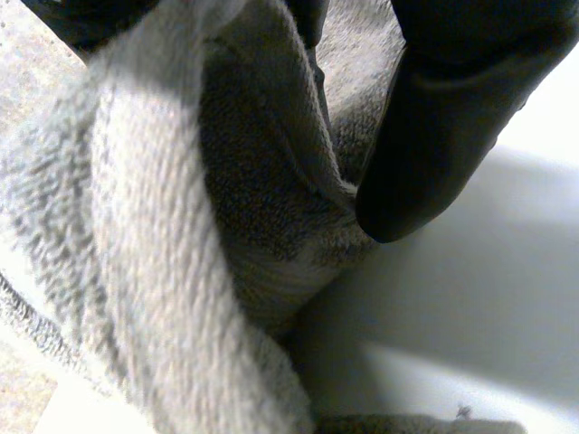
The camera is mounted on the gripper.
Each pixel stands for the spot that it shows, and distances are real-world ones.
What distance is there between pixel column 23, row 388 and pixel column 19, row 18? Roughly is fine.
Answer: 591 mm
Find the distance between pixel column 65, row 398 and pixel column 14, row 57. Roughly is fine.
Answer: 534 mm
Estimate the distance from the camera to pixel column 65, row 398. Roughly is fine.
Answer: 520 mm
Length of the straight line joining pixel column 16, row 115 and pixel column 33, row 100? Roughly is fine.
Answer: 35 mm
If I'm looking through this camera, how far away is pixel column 52, row 79? Roughly is fine.
Answer: 586 mm
Can you tell how far pixel column 16, row 115 is from the camera? Roughly is fine.
Answer: 560 mm
How far does the camera sit from pixel column 14, row 57? Roughly is fine.
Answer: 559 mm
